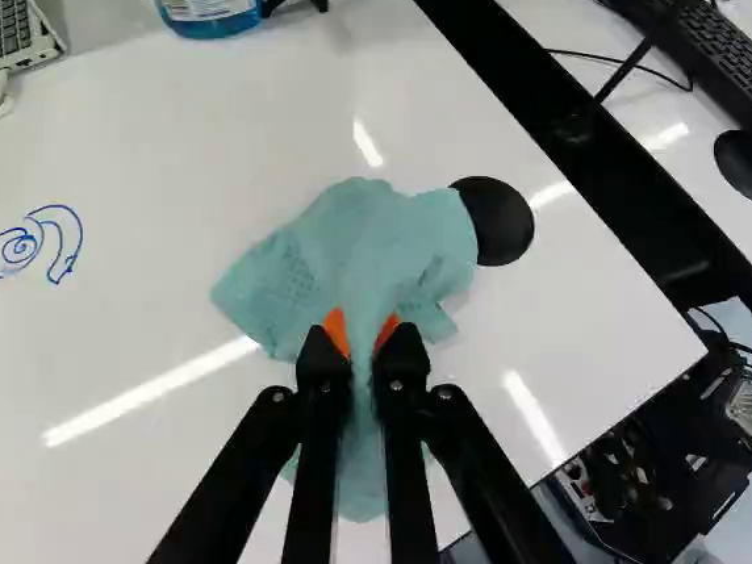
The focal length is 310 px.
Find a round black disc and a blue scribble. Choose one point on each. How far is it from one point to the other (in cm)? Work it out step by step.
Round black disc: pixel (497, 224), depth ≈ 28.2 cm
Blue scribble: pixel (20, 249), depth ≈ 26.3 cm
Gap across the image ≈ 41.7 cm
Depth gap = 28.2 − 26.3 = 1.9 cm
Straight-line distance = √(gap across the image² + depth gap²) = √(41.7² + 1.9²) = 41.7 cm
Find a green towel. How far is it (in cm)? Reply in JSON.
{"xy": [351, 242], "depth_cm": 19.0}
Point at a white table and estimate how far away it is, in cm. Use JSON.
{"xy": [179, 328], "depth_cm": 24.7}
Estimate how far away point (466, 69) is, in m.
0.35
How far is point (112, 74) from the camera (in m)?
0.33
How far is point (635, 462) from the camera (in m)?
0.72
